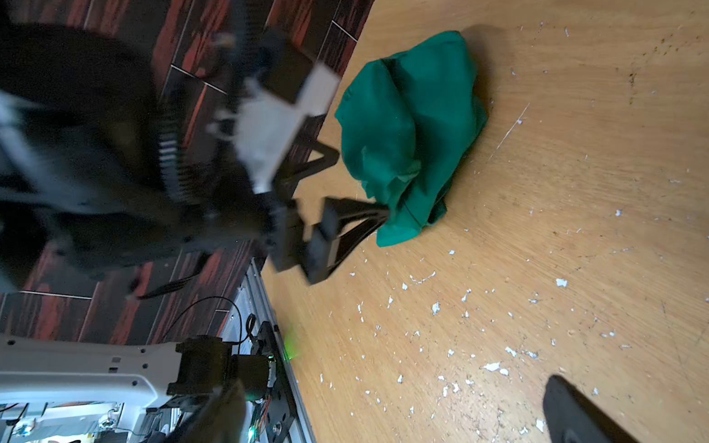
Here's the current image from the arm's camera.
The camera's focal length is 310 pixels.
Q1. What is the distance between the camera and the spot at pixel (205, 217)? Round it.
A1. 21cm

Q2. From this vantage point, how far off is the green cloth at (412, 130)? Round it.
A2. 29cm

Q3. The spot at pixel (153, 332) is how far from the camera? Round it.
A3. 76cm

